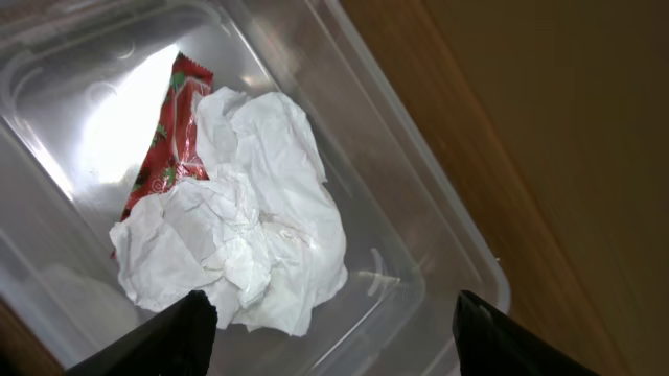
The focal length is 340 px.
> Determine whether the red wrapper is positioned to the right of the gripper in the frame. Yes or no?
no
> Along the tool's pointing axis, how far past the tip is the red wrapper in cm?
13
